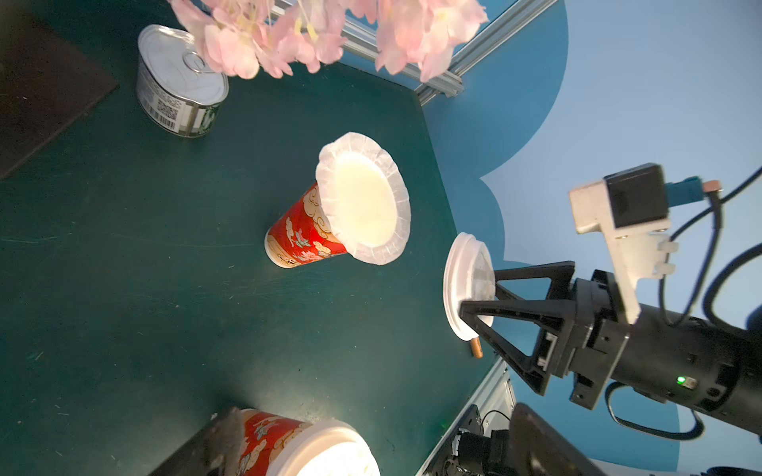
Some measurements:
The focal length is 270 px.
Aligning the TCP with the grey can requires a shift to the left.
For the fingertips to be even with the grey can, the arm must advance 0.237 meters.
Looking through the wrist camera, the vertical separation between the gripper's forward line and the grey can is 0.105 meters up.
